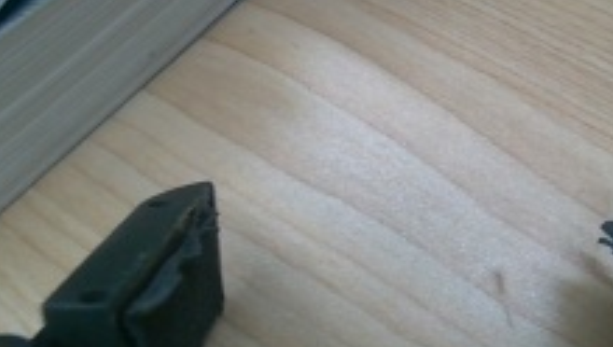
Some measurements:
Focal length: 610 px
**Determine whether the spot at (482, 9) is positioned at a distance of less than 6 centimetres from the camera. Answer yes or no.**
no

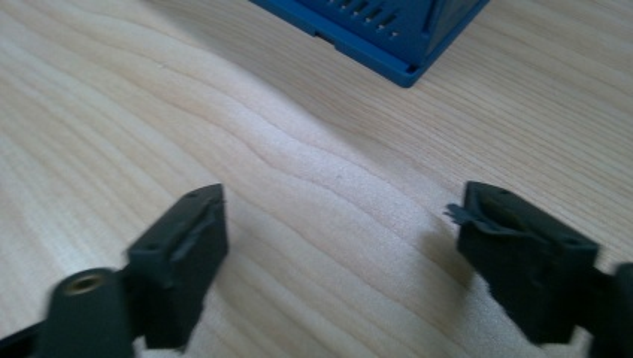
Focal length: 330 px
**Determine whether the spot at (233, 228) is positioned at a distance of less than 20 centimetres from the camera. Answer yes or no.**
yes

